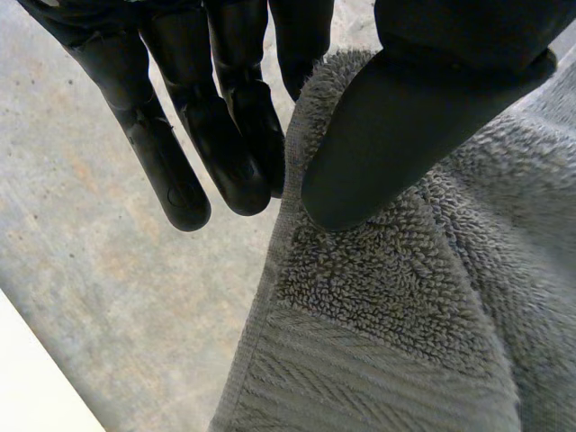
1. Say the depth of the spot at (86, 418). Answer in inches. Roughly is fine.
roughly 24 in
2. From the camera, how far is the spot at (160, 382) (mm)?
roughly 670 mm
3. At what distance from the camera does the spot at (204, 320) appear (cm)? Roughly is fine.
roughly 69 cm
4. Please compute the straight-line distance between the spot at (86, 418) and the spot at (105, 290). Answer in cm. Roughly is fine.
roughly 22 cm
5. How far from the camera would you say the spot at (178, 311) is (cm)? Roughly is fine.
roughly 68 cm
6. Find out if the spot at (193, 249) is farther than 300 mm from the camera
yes
